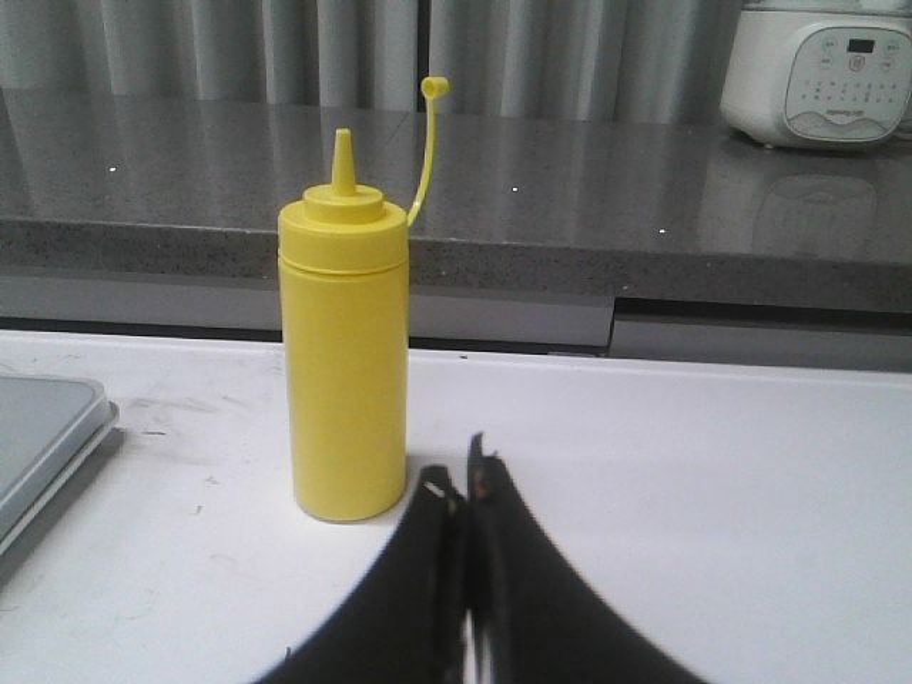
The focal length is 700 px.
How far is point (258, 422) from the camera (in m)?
0.461
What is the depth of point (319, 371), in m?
0.334
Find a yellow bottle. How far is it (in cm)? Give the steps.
Location: (344, 235)
Edges: (281, 287), (408, 301)
Size in the image = sqrt((408 - 281)**2 + (301 - 287)**2) = 128 px
Physical size ~ 6.0 cm
Depth = focal length * physical size / size in the image = 700 * 6.0 / 128 = 32.8 cm
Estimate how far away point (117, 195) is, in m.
0.587
